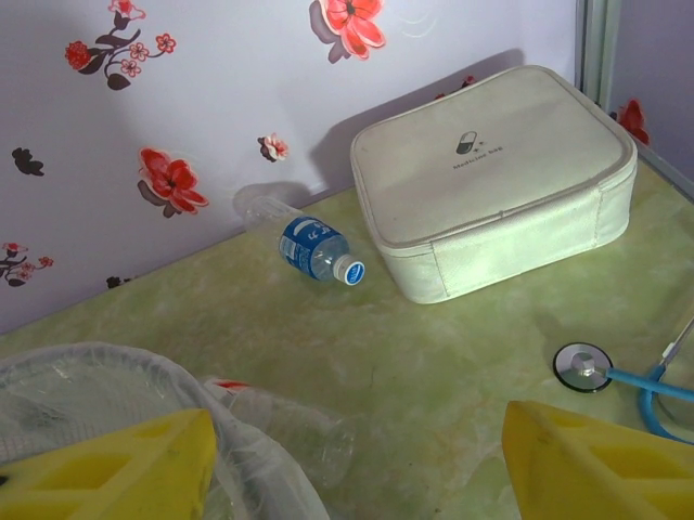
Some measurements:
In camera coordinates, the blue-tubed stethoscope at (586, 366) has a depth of 0.357 m.
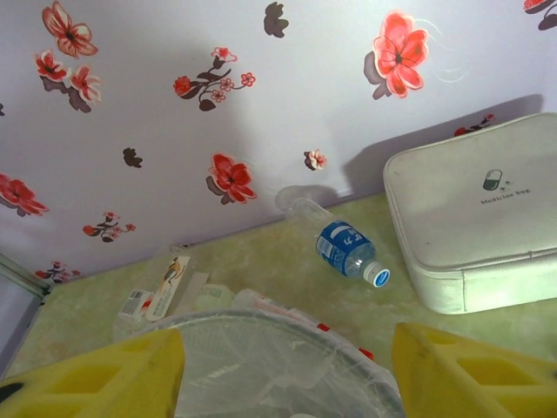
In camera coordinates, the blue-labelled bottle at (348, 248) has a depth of 0.479 m.
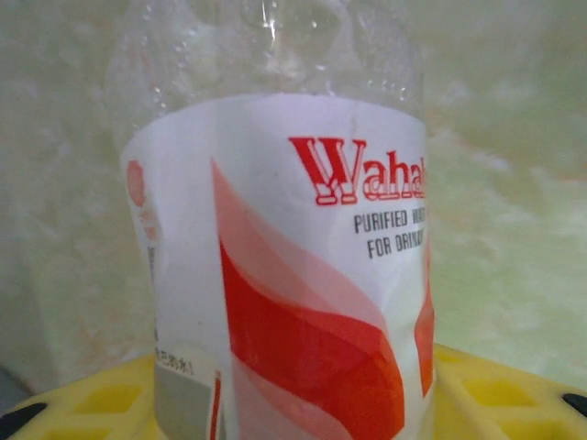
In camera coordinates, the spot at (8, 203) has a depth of 0.196 m.
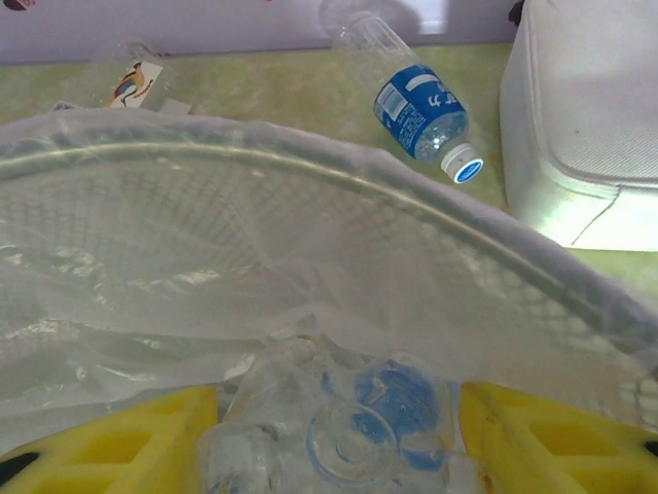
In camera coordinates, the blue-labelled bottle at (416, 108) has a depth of 0.352 m.
